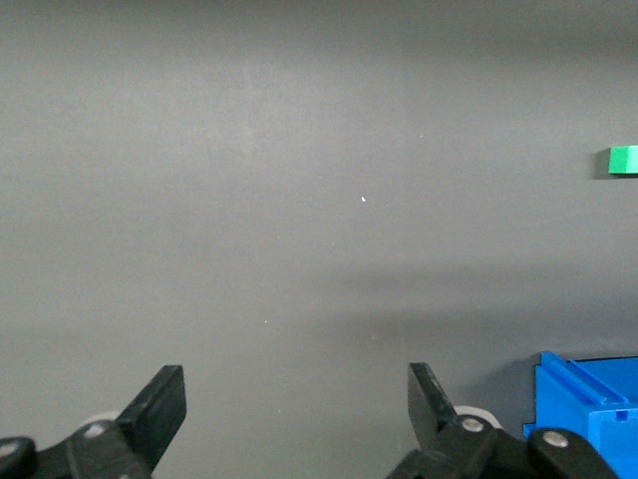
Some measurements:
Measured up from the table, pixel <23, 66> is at zero centimetres.
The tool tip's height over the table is thirty-eight centimetres.
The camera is fifty-four centimetres above the table.
